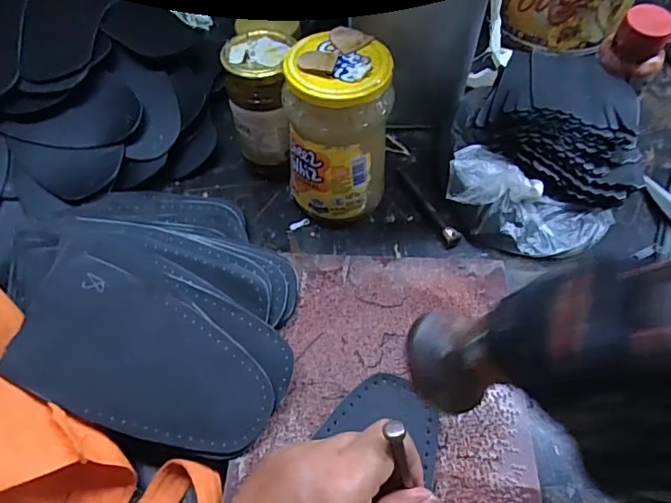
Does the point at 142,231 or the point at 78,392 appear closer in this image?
the point at 78,392

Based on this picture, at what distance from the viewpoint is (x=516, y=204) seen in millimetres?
398

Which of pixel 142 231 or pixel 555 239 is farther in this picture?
pixel 555 239

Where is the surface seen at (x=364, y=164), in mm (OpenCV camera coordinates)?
(22, -65, 378)

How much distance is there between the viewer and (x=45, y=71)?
45.1cm

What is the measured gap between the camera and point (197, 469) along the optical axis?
0.304 metres

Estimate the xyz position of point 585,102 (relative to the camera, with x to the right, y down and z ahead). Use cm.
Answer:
(19.4, -11.5, 39.6)

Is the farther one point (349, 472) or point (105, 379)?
point (105, 379)

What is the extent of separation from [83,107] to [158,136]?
0.072 m

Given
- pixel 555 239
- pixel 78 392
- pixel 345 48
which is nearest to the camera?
pixel 78 392

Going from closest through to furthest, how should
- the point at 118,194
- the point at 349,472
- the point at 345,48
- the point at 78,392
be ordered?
1. the point at 349,472
2. the point at 78,392
3. the point at 345,48
4. the point at 118,194

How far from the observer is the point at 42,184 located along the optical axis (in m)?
0.433

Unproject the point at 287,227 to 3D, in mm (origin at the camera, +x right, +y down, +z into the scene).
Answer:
(-41, -20, 430)

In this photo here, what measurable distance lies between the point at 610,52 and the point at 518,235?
19.6cm

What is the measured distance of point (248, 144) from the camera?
42.8cm

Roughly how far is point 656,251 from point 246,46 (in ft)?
1.160

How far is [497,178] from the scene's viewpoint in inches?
15.25

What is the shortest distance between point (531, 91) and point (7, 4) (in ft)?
1.649

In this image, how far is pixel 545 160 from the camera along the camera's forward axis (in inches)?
15.40

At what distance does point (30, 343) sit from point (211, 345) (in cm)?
10.8

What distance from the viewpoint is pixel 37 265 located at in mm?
343

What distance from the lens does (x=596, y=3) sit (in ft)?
1.668

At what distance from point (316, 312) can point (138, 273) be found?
0.123m
